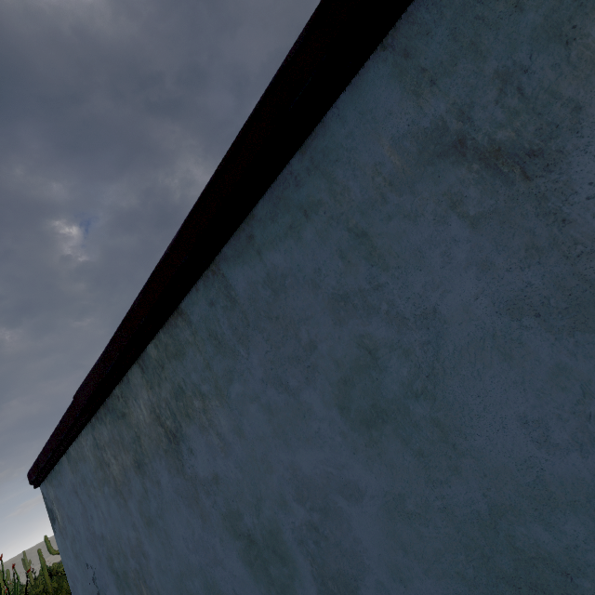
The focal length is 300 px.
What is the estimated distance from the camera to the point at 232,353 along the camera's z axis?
1716 mm

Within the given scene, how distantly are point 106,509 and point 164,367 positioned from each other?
2189 mm

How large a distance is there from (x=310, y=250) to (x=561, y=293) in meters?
0.88

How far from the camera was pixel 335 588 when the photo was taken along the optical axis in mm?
1466

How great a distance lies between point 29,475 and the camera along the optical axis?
14.8ft

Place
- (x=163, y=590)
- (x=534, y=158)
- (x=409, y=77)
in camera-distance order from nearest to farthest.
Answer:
(x=534, y=158), (x=409, y=77), (x=163, y=590)

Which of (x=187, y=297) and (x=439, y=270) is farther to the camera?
(x=187, y=297)

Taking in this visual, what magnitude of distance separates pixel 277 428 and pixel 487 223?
4.35 feet

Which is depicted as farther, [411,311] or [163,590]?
[163,590]

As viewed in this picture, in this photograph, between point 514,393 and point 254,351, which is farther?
point 254,351

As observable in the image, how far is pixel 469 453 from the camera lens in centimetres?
105

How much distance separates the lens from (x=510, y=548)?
1012 millimetres

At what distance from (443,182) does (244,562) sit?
2370mm

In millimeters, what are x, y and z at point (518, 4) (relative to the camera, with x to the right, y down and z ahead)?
(636, -844, 856)

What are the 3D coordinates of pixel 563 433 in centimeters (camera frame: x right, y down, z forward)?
(80, 41, 90)

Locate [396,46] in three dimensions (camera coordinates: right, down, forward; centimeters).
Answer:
(35, -89, 105)

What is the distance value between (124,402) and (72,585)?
12.3 feet

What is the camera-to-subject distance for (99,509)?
10.5ft

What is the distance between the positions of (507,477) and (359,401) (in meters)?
0.54

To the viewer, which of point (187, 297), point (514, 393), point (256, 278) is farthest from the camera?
point (187, 297)

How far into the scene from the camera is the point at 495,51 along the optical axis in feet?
2.94

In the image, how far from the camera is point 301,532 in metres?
1.55

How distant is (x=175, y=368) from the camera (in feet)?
6.81
